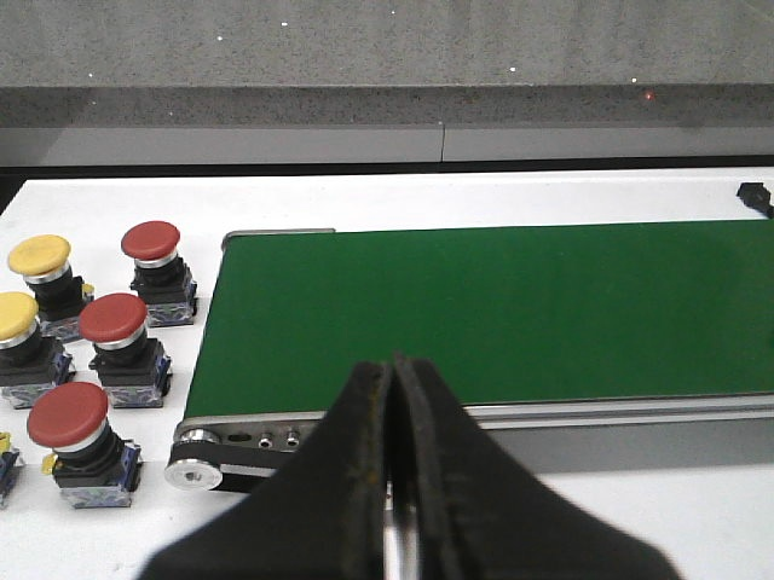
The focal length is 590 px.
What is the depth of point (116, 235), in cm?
52.7
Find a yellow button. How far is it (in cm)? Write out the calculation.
Location: (41, 254)
Edge pixels: (10, 254), (68, 254)
Span in pixels = 68 - 10 = 58 px
Real span ≈ 3.6 cm
Distance from the camera = focal length · real span / span in pixels = 590 · 3.6 / 58 = 36.6 cm
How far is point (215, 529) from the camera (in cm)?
6.2
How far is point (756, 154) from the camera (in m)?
0.615
